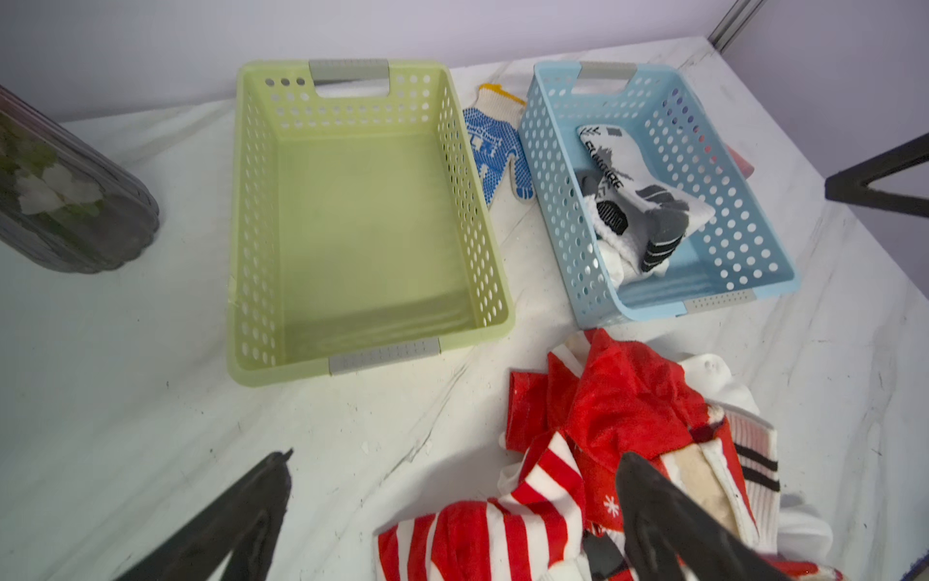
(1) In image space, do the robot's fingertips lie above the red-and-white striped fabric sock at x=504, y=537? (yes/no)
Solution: yes
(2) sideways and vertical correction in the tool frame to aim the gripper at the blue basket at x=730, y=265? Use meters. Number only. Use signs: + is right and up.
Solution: [+0.319, -0.063]
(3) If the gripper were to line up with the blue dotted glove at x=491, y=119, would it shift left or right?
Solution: right
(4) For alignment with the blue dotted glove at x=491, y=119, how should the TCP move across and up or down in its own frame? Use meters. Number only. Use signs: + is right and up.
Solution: [+0.047, +0.076]
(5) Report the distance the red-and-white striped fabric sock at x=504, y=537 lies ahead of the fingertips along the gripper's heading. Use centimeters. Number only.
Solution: 6.4
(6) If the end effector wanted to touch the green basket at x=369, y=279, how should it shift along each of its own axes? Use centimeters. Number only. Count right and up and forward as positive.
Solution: [-9.1, -5.9, +24.3]
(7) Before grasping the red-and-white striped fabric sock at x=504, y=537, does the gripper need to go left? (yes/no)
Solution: no
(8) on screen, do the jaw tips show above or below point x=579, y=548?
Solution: above
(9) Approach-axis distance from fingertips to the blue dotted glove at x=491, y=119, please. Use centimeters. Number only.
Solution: 42.5
